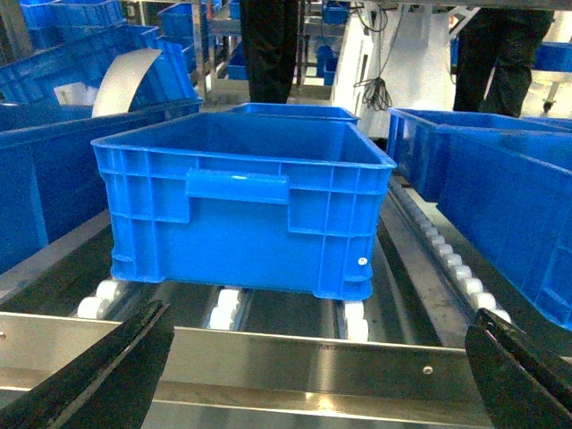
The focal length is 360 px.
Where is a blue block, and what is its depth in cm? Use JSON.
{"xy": [420, 134], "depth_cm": 84.6}
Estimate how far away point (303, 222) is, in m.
0.387
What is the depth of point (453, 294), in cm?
41.1
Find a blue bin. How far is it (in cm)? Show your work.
Position in the image: (255, 201)
Edge pixels: (107, 190), (378, 214)
Apparent size = √((378 - 107)² + (214 - 190)²) = 272 px
Real size ≈ 29.6 cm
Distance from the camera = focal length × real size / apparent size = 360 × 29.6 / 272 = 39.2 cm
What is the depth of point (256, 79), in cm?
185.6
